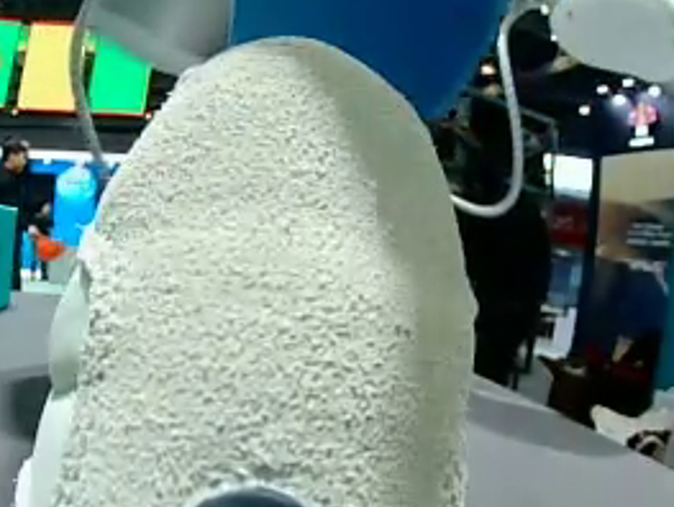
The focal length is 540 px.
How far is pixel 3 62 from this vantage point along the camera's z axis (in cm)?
497.1

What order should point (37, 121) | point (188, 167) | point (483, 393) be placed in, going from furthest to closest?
point (37, 121) → point (483, 393) → point (188, 167)

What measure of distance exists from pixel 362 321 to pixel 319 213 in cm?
1.7

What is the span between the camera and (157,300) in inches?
2.62

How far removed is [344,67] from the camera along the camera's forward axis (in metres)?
0.089

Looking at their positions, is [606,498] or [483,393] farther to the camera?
[483,393]

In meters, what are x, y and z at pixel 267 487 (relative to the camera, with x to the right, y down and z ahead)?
(-0.007, 0.026, 0.056)

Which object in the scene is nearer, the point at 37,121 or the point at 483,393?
the point at 483,393

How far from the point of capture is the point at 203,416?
60 millimetres

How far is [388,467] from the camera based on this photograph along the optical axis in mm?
62

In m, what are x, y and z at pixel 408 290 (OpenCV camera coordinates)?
(0.010, 0.005, 0.073)

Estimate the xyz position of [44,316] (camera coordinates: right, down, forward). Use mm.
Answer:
(-369, 68, 618)

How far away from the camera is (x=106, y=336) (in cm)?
6.4

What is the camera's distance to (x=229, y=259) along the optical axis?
7.0 centimetres

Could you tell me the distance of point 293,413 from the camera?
0.062 m

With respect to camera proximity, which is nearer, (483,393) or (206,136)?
(206,136)

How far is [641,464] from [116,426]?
426 millimetres

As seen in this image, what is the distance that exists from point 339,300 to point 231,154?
27mm

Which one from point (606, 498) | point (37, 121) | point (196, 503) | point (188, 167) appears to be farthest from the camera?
point (37, 121)

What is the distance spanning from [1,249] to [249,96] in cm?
65.6

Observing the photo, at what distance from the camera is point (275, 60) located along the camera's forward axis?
0.087m

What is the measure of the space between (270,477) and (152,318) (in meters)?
0.025

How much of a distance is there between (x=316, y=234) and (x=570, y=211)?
4659 millimetres
